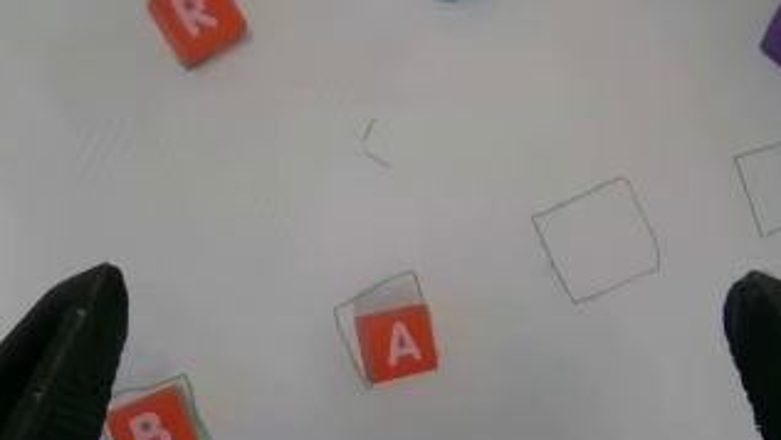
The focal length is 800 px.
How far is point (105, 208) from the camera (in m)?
0.33
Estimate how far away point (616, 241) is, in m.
0.40
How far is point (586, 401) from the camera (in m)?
0.39
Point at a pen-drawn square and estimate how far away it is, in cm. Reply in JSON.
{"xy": [596, 231], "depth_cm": 39.2}
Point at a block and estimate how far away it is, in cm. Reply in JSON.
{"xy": [194, 8], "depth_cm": 32.3}
